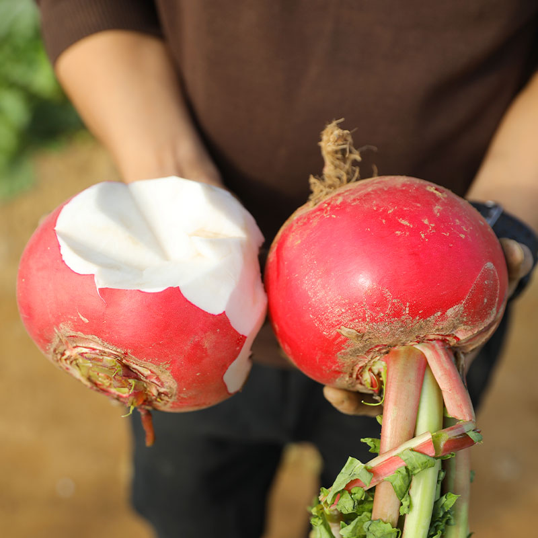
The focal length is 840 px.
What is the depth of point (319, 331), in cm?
48.0
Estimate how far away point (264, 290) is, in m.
0.511
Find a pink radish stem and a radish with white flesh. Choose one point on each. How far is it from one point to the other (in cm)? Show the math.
Pink radish stem: pixel (397, 418), depth ≈ 45.3 cm
Radish with white flesh: pixel (146, 292), depth ≈ 46.4 cm
Offset in the image plane ≈ 15.3 cm
Depth offset = 46.4 - 45.3 = 1.1 cm
Total distance = sqrt(offset in the image plane^2 + depth offset^2) = sqrt(15.3^2 + 1.1^2) = 15.3 cm
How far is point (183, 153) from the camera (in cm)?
58.3
